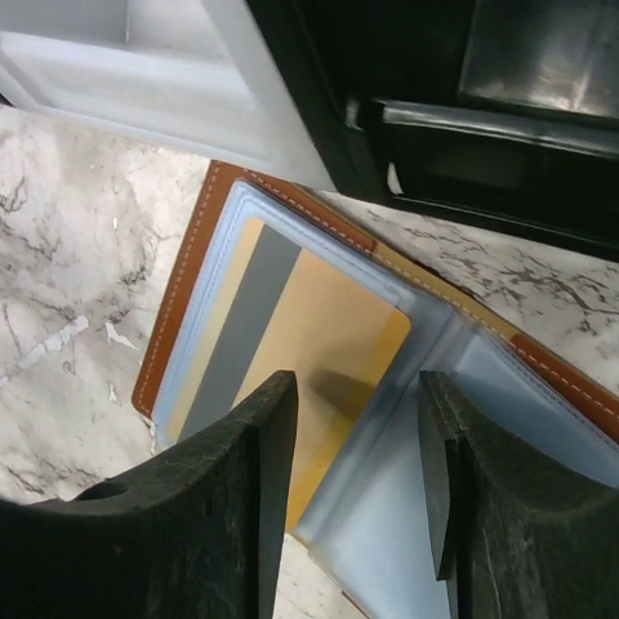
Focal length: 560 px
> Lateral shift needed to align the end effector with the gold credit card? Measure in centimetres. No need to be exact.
2 cm to the left
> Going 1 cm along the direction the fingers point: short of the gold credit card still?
yes
